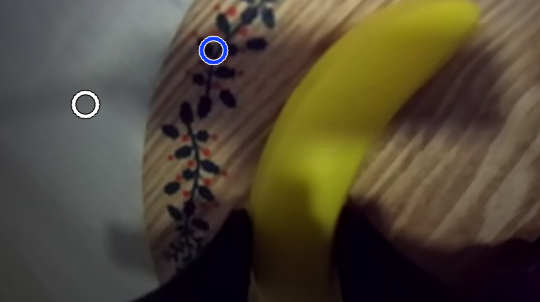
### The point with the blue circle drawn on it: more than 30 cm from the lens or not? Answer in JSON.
{"value": false}

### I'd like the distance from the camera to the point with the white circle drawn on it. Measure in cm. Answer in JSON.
{"value_cm": 17.5}

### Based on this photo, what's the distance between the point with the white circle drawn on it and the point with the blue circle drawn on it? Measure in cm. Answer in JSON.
{"value_cm": 7.8}

